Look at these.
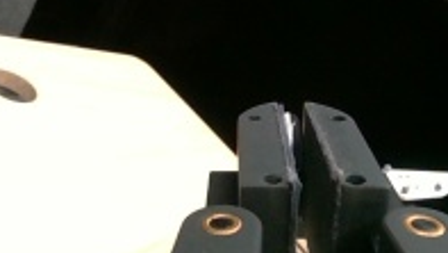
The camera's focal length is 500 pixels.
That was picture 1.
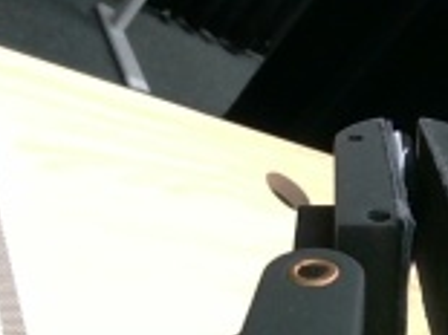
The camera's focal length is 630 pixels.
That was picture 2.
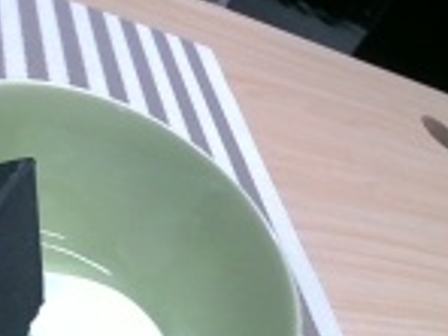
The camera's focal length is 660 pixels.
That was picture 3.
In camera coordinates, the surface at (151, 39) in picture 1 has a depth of 1.77m.
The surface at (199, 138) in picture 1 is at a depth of 0.60m.
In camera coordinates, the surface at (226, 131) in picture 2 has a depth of 0.57m.
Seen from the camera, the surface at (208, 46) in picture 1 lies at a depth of 1.64m.
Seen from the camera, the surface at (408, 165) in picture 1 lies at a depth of 1.29m.
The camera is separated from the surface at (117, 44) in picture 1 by 1.74m.
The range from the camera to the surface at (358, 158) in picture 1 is 0.08m.
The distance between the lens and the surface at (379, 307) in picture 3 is 0.34m.
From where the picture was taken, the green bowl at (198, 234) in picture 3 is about 0.23m away.
